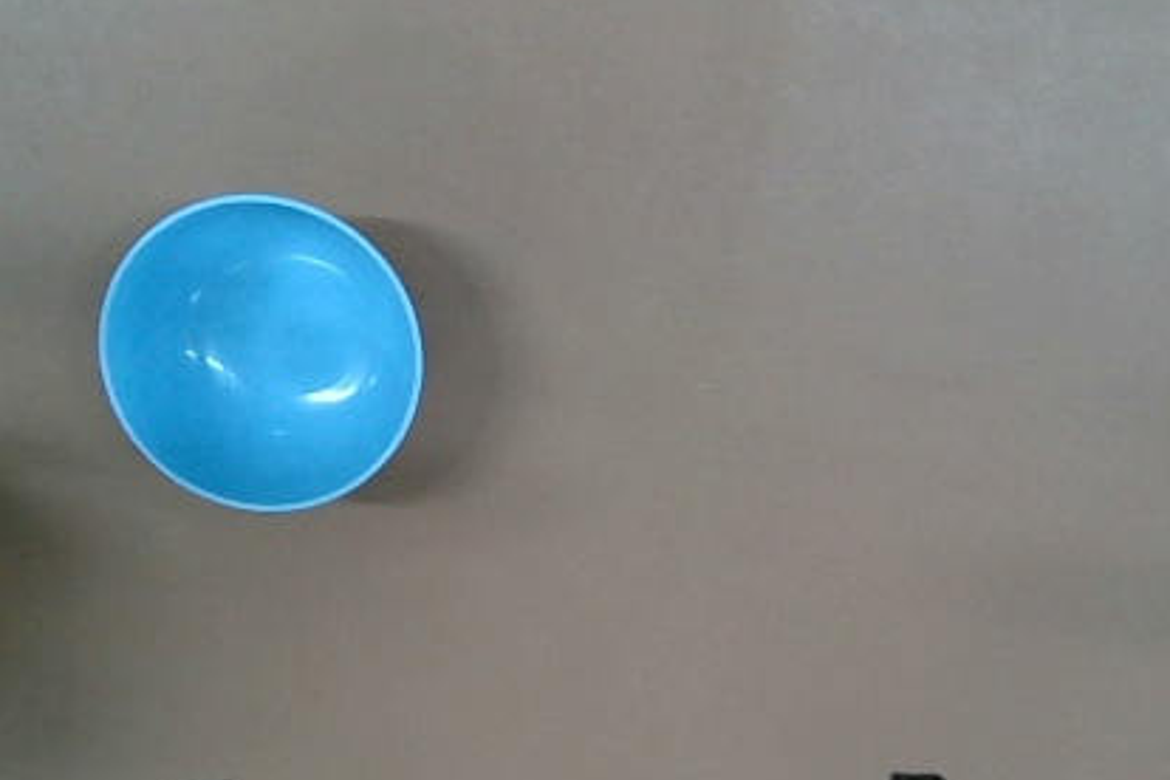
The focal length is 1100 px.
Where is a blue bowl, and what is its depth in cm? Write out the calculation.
Position in the image: (264, 343)
Edges: (100, 353), (422, 353)
Apparent size = 422 - 100 = 322 px
True size ≈ 13.4 cm
Depth = focal length × true size / apparent size = 1100 × 13.4 / 322 = 45.8 cm
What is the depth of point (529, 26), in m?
0.480
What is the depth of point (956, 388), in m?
0.517
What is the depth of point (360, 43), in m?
0.481
